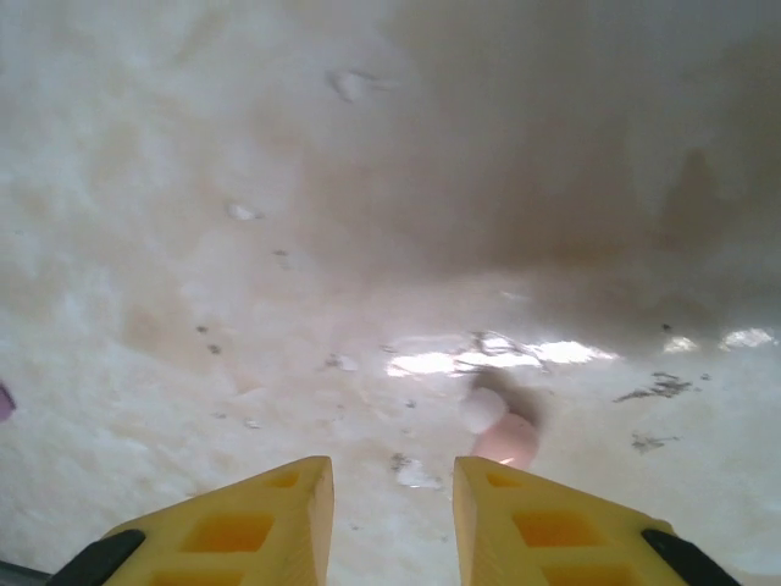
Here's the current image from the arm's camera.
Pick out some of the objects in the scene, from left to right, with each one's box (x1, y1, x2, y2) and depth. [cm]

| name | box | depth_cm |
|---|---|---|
| purple object | [0, 382, 16, 422] | 25.7 |
| white ball | [460, 388, 509, 435] | 12.5 |
| pink ball | [471, 414, 539, 470] | 12.1 |

